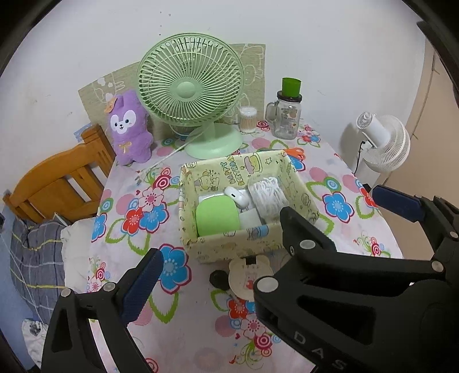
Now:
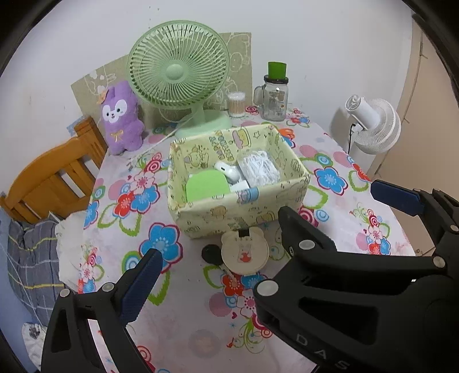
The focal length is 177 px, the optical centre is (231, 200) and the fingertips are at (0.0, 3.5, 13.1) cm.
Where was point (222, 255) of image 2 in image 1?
[229, 281]
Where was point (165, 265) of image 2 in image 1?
[173, 287]
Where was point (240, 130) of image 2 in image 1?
[252, 156]
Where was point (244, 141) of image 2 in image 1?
[255, 167]
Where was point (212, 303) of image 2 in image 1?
[217, 325]
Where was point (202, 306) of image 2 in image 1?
[208, 326]
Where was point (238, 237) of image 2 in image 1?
[245, 264]
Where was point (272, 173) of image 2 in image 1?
[282, 202]
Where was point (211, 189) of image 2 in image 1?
[221, 218]
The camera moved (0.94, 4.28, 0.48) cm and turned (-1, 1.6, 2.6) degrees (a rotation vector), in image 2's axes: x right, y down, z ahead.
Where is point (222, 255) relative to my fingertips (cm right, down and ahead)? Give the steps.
In image 1: (229, 281)
Lens distortion: too large to triangulate
Depth by eye ≈ 26.4 cm
Right of the camera ≈ -1.4 cm
Down from the camera ≈ 8.5 cm
From the fingertips = (right, down, depth) - fingertips = (-1.4, 8.5, 26.4) - (0.0, 3.5, 13.1) = (-1.4, 5.0, 13.3) cm
Would closing now pinch that exact spot? no
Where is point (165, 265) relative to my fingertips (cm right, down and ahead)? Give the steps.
In image 1: (173, 287)
Lens distortion: too large to triangulate
Depth by eye ≈ 26.5 cm
Right of the camera ≈ -11.1 cm
Down from the camera ≈ 10.9 cm
From the fingertips = (right, down, depth) - fingertips = (-11.1, 10.9, 26.5) - (0.0, 3.5, 13.1) = (-11.1, 7.4, 13.4) cm
Would closing now pinch that exact spot? no
